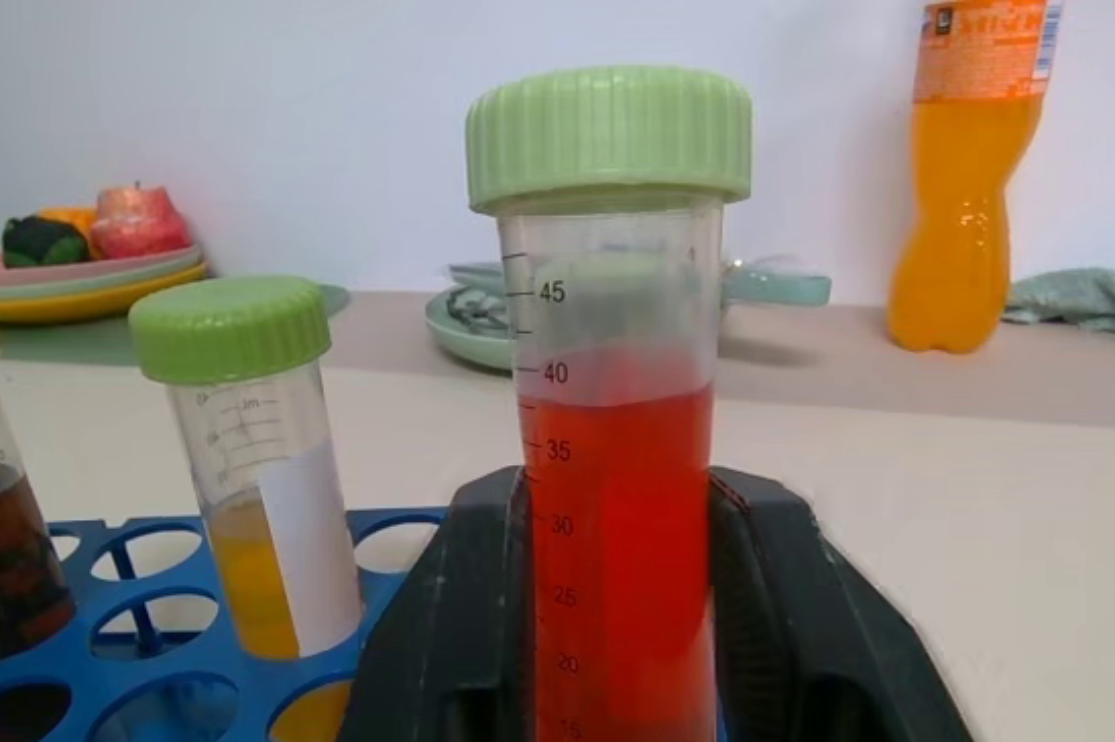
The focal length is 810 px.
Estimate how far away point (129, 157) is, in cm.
69.3
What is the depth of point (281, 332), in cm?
13.0
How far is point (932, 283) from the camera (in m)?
0.440
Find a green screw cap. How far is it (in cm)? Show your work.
Position in the image: (220, 330)
Edges: (134, 343), (323, 316)
Apparent span = √((323 - 134)² + (343 - 316)²) = 191 px
Actual span ≈ 3.1 cm
Distance = focal length × actual span / apparent span = 810 × 3.1 / 191 = 13.1 cm
